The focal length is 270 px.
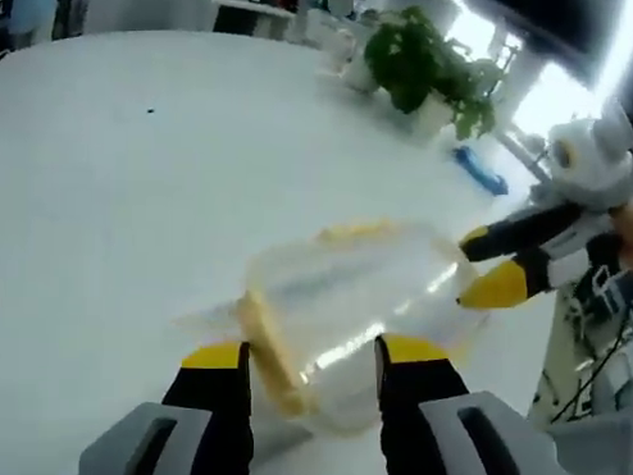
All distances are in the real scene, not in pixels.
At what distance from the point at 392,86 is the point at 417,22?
0.177 meters

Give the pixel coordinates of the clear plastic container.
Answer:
(344, 306)

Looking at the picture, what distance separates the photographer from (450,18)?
11.076ft

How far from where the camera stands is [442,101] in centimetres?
50.1

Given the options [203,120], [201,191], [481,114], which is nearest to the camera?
[201,191]

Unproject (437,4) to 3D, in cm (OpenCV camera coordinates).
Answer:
(233.9, -432.0, 330.8)

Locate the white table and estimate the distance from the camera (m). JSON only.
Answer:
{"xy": [126, 202], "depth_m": 0.199}

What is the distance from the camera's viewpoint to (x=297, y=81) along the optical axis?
551 mm

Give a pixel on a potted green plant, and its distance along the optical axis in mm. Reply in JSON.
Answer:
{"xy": [427, 67], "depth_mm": 454}

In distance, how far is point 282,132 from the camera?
36.8 cm

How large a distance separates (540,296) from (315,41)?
1.654 meters

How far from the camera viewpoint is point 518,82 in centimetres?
277.8

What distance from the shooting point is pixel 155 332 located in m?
0.152

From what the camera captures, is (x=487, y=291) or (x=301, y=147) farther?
(x=301, y=147)

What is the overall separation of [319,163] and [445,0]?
567.0cm

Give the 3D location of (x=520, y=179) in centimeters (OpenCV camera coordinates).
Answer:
(90.1, -23.1, 92.8)

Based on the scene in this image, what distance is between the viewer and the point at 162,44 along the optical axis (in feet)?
1.583

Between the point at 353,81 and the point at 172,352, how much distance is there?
0.754 m

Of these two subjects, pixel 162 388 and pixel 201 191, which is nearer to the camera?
pixel 162 388

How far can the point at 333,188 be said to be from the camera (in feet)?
1.066
